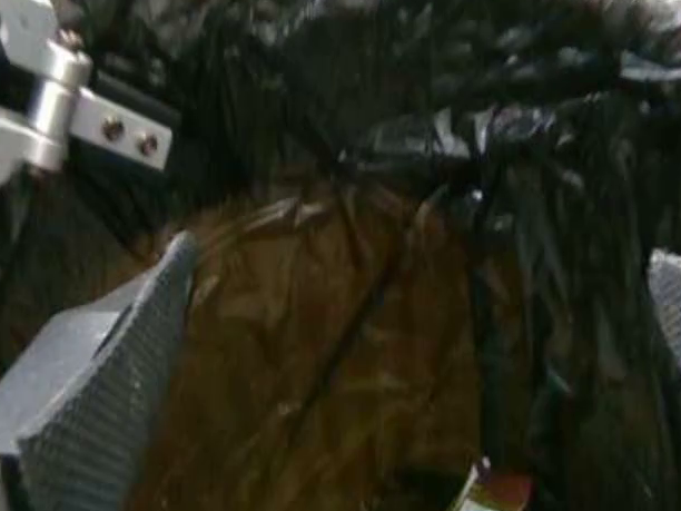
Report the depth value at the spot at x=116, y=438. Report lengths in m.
Roughly 0.091 metres.
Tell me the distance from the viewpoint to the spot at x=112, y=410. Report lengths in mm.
Its depth is about 90 millimetres.
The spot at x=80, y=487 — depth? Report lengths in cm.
It's roughly 8.1 centimetres from the lens.
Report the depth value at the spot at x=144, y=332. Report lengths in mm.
Estimated at 101 millimetres.
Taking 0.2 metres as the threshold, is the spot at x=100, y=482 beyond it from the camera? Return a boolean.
False
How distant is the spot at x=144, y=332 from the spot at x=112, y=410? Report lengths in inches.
Just about 0.6 inches.
